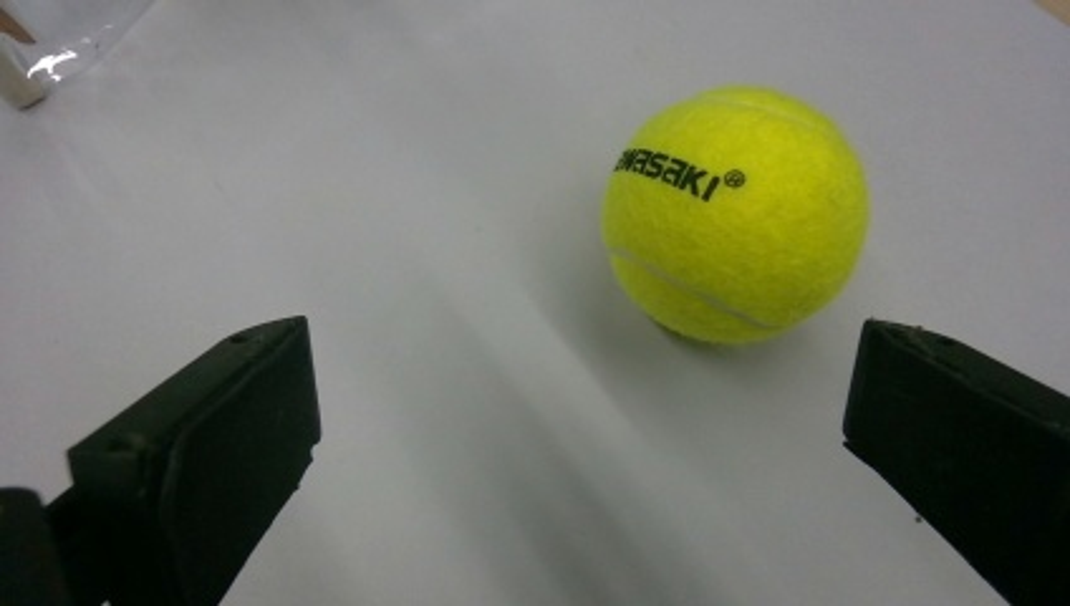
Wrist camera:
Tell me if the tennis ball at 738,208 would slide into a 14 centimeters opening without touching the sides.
Yep.
